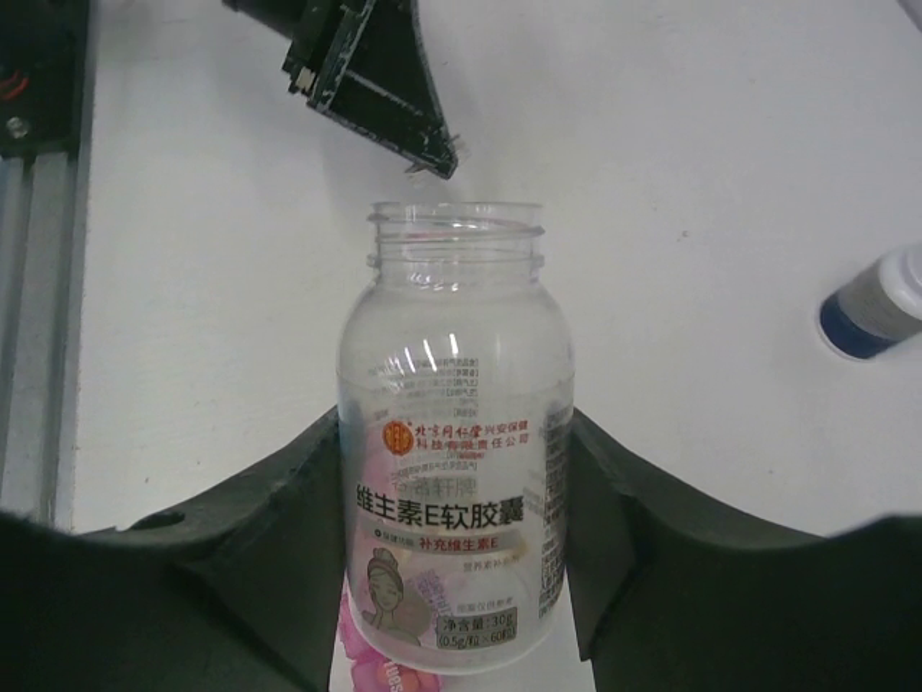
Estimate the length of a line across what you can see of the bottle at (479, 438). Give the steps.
Physical span: about 4.5 cm
Edge pixels: (342, 438), (566, 438)
Apparent span = 566 - 342 = 224 px
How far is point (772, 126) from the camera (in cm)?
44.6
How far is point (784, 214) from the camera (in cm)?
41.1
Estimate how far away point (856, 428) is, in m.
0.346
